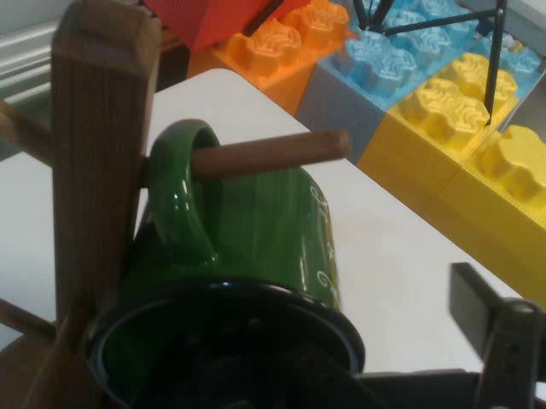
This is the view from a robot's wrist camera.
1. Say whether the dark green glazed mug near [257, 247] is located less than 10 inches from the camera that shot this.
Yep.
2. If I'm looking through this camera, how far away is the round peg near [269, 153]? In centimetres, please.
About 14.3 centimetres.
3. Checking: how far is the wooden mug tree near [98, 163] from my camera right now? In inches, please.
About 5.5 inches.
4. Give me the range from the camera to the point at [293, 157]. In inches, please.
About 5.6 inches.
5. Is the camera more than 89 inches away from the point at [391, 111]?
Nope.
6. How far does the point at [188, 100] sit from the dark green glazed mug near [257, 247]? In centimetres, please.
About 47.7 centimetres.
